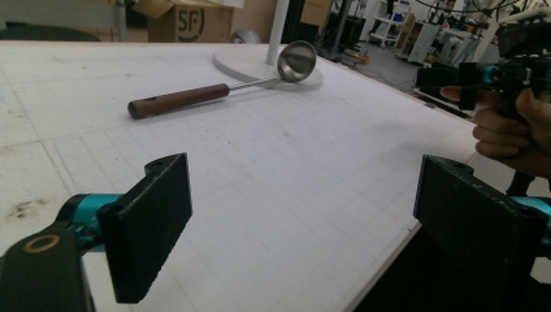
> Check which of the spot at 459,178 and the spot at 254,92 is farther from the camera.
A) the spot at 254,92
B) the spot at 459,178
A) the spot at 254,92
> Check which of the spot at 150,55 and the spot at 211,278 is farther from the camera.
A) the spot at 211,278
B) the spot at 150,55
B) the spot at 150,55
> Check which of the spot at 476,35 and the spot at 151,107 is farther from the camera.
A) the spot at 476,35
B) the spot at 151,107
A) the spot at 476,35
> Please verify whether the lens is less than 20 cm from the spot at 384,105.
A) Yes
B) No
B) No
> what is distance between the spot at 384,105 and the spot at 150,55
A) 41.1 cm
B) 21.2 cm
A) 41.1 cm
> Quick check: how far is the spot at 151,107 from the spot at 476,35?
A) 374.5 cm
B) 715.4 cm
A) 374.5 cm
